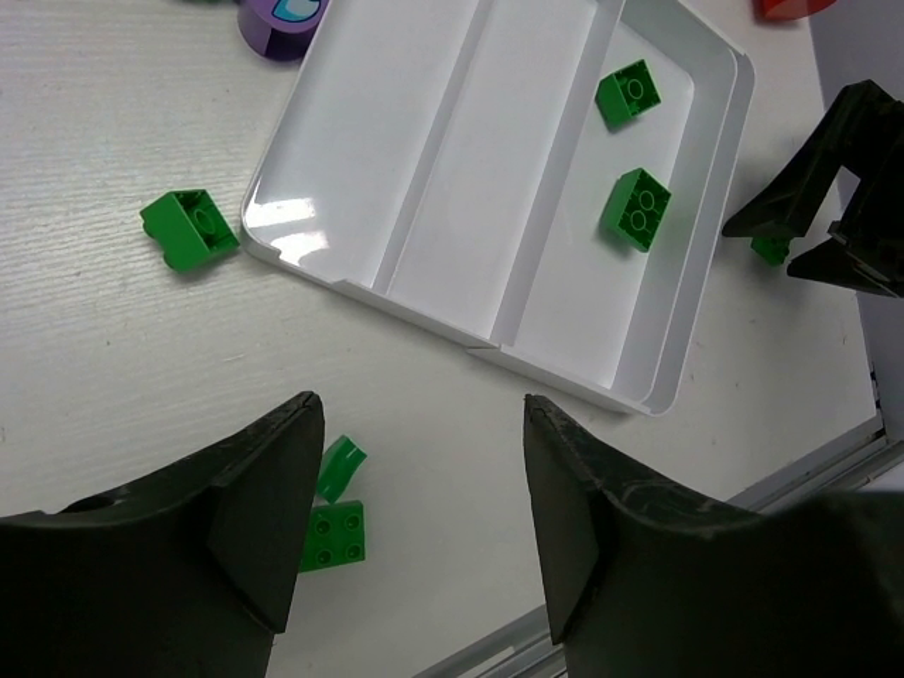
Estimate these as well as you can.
Input: If this shot were printed on clear film and looked at from the back, would the green brick at [626, 92] appear on the left or right of the green lego at [187, 225]?
Output: Left
Input: Is the green lego at [187, 225] the wrong answer to 'which is more to the left in this image, the green lego at [187, 225] or the green brick at [626, 92]?'
Output: No
Input: Does reaching the green brick at [626, 92] with the camera take a longer move than reaching the green lego at [187, 225]?
Output: Yes
